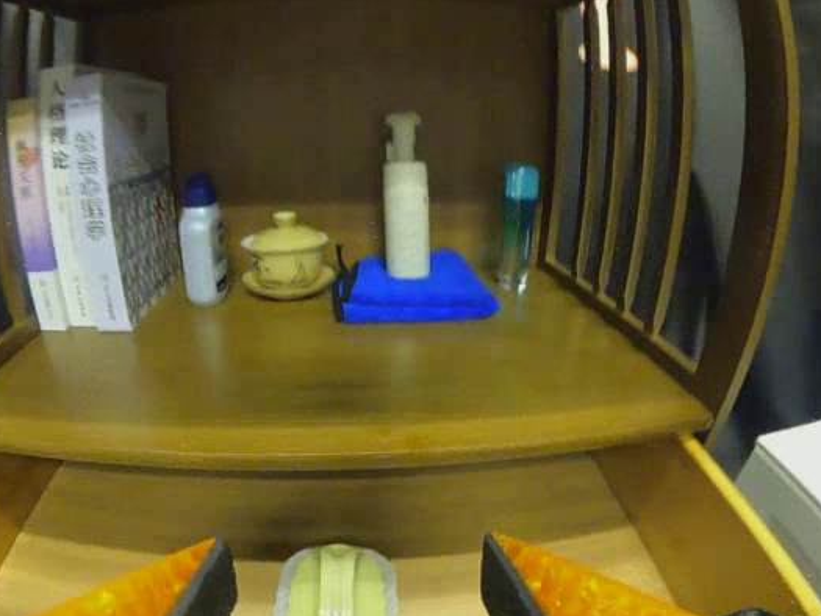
What distance is there between the back stand books at pixel 97,202 and the pump bottle at pixel 405,202? -> 27.7 cm
Would the lidded yellow cup make it through a 4 cm-wide passage? -> No
How long would a straight line from the blue cap at pixel 200,189 to the teal bottle at pixel 518,224 be? -> 30.2 cm
Roughly how far is the folded blue cloth at pixel 421,293 from the countertop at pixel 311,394 in the actual scene? -> 16.6 cm
